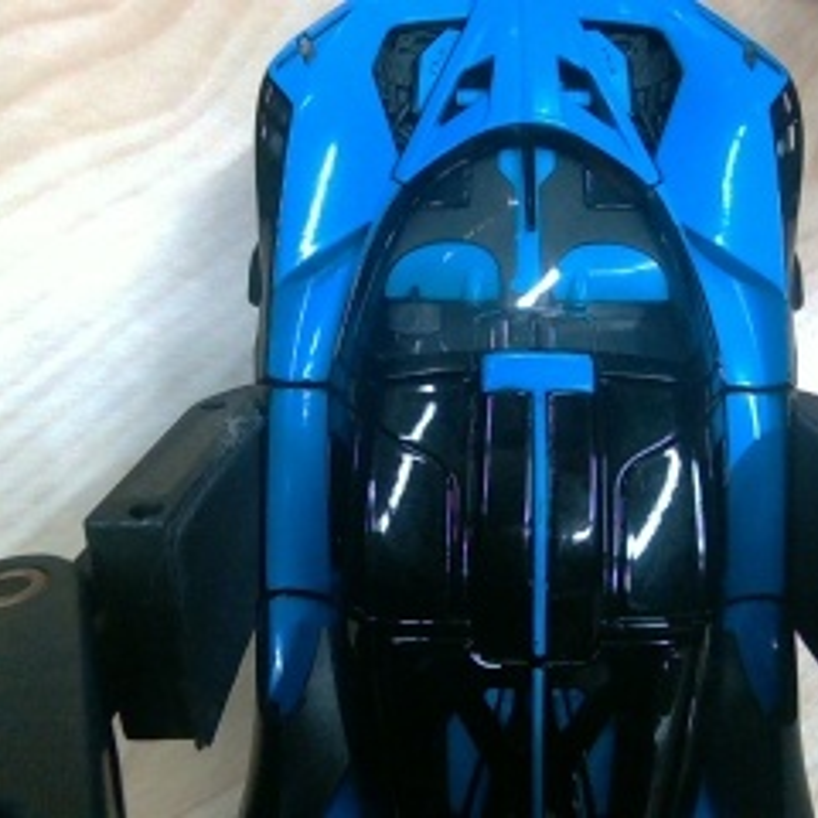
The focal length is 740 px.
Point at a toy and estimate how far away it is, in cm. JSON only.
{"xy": [587, 601], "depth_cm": 7.8}
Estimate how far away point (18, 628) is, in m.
0.061
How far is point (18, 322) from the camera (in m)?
0.140
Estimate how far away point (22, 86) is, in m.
0.144
